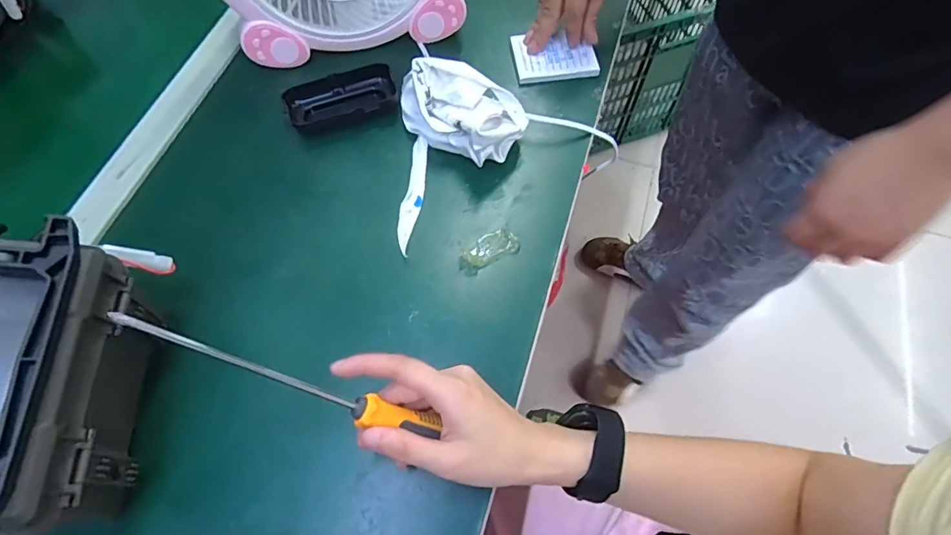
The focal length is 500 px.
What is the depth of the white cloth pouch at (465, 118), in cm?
47.2
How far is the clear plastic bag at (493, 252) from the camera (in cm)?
43.9
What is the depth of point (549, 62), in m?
0.533
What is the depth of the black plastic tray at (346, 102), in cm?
50.2
